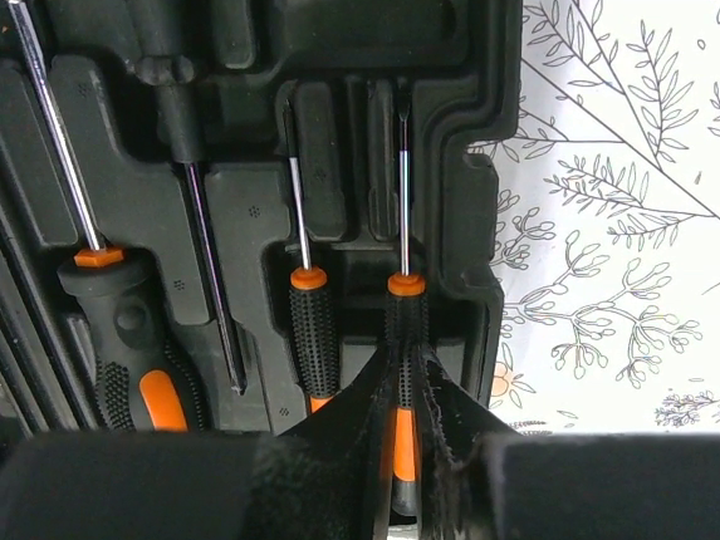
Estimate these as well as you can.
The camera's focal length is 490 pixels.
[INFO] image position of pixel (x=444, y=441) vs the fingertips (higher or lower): lower
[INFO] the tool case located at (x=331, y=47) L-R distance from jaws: 0.020 metres to the left
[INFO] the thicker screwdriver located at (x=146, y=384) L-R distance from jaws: 0.085 metres to the left
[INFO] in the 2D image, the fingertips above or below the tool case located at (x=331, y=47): below
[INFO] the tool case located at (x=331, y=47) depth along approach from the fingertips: 0.053 metres
